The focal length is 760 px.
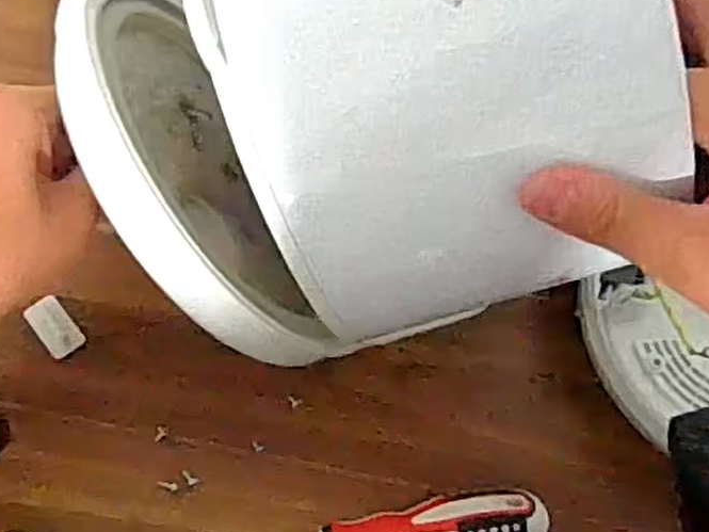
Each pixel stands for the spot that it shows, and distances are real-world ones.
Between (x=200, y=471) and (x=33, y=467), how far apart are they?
0.288 ft

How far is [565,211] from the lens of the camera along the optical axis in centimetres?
27.2

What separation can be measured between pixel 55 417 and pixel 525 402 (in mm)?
265

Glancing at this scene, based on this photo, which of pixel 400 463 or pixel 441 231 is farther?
pixel 400 463

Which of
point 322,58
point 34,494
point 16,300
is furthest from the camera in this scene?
point 34,494

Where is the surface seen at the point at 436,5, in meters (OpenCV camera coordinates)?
(0.024, -0.082, 0.260)

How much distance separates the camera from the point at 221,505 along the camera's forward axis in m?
0.39

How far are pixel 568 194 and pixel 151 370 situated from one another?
0.823 feet

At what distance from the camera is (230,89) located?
0.27m

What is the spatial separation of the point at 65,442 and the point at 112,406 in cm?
3.2

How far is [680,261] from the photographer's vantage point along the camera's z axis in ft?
0.89

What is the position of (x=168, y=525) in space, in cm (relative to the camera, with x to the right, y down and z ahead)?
(-9.8, 13.6, 37.9)

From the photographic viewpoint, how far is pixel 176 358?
1.402 ft

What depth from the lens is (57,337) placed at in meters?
0.40

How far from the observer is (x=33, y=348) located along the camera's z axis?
40.0 cm

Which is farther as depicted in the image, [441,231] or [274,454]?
[274,454]

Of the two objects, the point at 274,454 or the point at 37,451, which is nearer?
the point at 37,451

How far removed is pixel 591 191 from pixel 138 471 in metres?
0.26

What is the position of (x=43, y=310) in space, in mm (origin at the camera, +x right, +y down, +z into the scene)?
(-176, 25, 407)

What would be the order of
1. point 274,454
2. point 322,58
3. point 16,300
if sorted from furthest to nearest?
point 274,454 → point 16,300 → point 322,58

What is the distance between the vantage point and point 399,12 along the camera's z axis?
0.26 meters

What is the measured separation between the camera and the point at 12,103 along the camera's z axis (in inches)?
11.83

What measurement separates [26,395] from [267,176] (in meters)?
0.21
